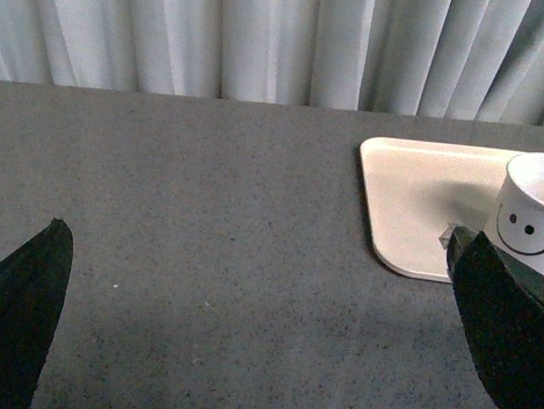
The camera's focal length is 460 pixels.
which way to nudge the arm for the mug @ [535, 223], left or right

Right.

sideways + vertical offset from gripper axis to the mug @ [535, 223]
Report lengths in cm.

Right: 24.6 centimetres; down: 17.0 centimetres.

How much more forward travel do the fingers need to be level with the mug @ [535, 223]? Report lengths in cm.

Approx. 20.4 centimetres.

